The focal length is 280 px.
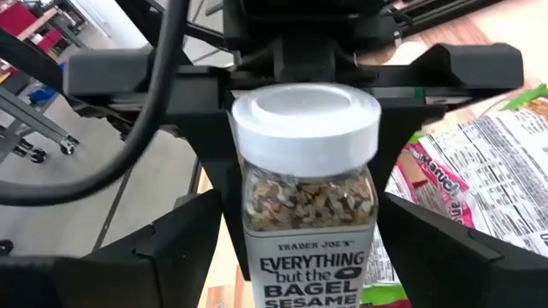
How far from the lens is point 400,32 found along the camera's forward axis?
508 millimetres

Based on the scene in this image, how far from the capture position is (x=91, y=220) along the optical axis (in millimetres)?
2131

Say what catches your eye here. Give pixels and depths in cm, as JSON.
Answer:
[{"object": "jar", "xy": [306, 205], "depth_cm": 8.0}]

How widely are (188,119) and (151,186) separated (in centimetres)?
216.7

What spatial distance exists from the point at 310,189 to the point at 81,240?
2.495 meters

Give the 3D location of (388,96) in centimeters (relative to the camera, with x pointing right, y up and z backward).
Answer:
(4.7, 2.5, -11.5)

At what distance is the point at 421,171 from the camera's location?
23.8 centimetres

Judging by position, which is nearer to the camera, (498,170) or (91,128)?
(498,170)

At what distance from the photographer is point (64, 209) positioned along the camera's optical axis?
2.389m

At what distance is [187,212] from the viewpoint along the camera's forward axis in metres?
0.081

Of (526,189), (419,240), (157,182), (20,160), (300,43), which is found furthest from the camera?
(20,160)

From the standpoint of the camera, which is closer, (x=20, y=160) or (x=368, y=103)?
(x=368, y=103)

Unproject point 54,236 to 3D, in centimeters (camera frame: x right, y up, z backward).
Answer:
(-176.7, -64.7, -220.6)

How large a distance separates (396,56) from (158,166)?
82.53 inches

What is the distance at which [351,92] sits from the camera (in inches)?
3.34

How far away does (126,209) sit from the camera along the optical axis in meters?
2.029

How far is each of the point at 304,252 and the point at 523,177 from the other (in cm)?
18.7

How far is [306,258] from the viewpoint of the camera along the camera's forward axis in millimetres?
88
